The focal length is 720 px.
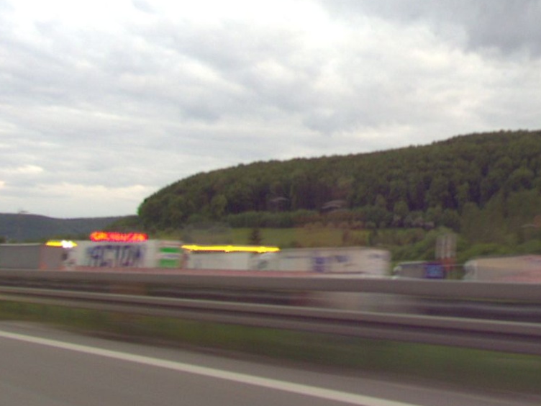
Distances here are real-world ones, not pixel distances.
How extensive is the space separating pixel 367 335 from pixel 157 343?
17.6 feet

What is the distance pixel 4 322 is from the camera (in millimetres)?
17961

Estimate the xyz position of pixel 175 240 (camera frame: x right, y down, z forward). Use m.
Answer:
(-7.92, 3.19, 65.42)

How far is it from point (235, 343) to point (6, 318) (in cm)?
838

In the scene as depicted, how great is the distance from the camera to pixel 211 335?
12913 millimetres

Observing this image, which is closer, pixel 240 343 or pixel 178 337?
pixel 240 343

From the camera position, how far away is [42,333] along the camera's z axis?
1483 cm

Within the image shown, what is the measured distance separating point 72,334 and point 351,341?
6566mm

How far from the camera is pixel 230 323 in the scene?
10997mm

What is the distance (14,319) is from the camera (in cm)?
1829

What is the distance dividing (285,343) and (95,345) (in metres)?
3.29

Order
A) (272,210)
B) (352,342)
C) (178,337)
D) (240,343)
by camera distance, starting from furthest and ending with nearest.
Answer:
1. (272,210)
2. (178,337)
3. (240,343)
4. (352,342)

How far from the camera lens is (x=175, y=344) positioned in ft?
42.1

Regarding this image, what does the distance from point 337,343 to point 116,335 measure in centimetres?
551

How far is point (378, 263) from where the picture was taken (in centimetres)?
6529

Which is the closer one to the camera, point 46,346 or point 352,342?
point 352,342

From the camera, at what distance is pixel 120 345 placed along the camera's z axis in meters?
12.5

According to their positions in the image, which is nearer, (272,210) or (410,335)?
(410,335)

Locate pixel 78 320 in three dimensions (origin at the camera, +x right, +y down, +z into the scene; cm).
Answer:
(-409, 252, 1669)

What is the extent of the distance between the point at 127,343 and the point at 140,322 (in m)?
2.85

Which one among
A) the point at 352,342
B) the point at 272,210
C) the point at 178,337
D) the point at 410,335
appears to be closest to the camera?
the point at 410,335

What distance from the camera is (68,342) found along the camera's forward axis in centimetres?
1316

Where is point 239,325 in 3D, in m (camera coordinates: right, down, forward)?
(-0.43, 1.75, 10.82)
